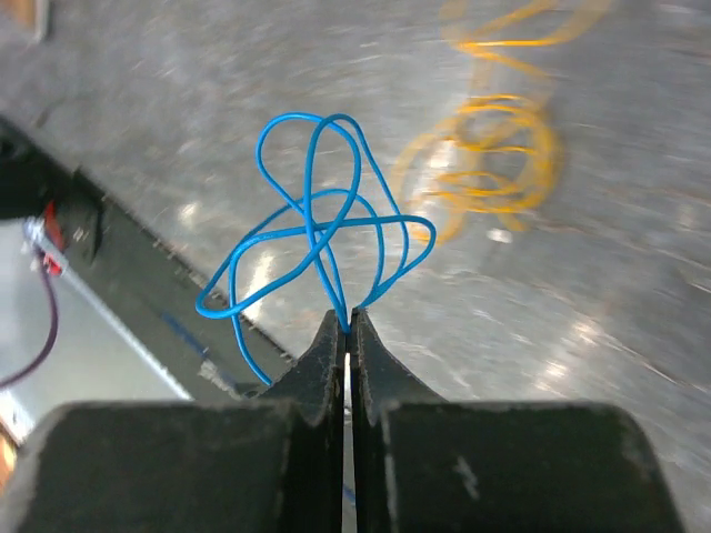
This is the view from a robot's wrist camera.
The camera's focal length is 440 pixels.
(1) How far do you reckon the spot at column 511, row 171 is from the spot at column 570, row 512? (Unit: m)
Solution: Roughly 0.181 m.
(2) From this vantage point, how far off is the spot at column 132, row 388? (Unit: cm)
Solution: Roughly 44.0 cm.
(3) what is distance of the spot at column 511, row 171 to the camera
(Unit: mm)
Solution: Roughly 191 mm.
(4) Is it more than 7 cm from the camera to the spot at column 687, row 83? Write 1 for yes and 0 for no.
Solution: 1
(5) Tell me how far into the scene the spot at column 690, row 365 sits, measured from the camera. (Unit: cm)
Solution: Roughly 17.3 cm.
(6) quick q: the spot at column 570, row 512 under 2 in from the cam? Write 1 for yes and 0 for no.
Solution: 1
